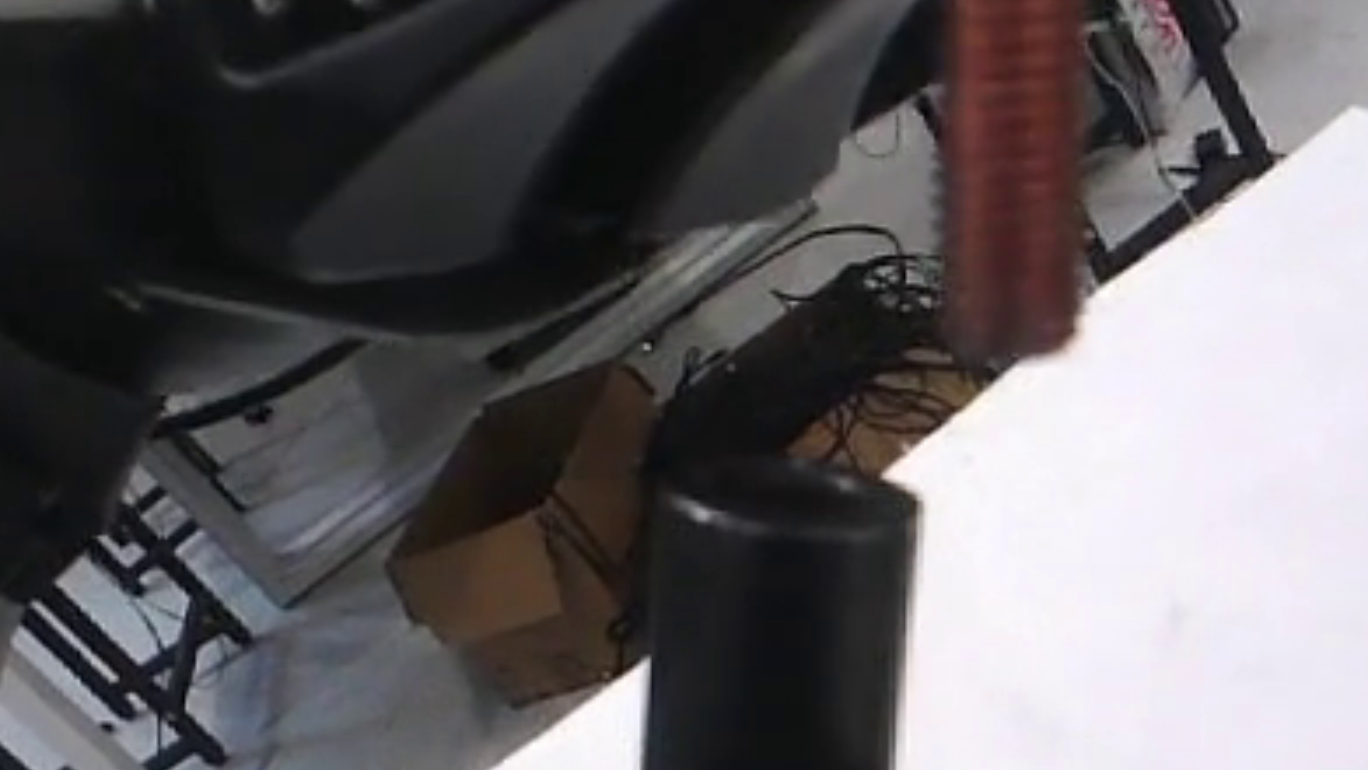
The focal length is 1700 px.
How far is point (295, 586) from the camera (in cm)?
303.0
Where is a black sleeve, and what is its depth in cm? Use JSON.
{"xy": [764, 719], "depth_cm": 10.2}
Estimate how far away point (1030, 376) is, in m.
0.73
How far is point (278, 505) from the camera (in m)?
3.25
